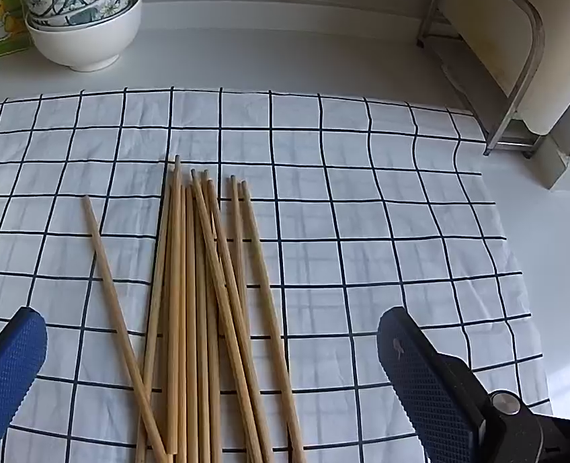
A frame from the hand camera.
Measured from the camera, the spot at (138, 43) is 45cm away.
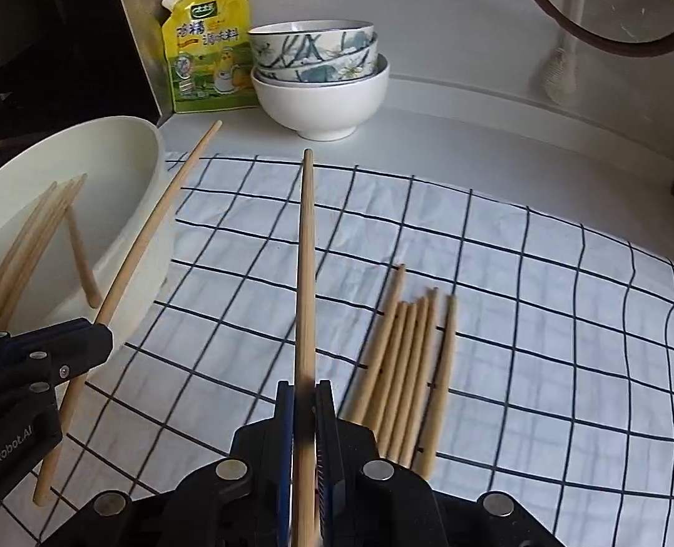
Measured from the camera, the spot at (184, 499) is 6cm away.
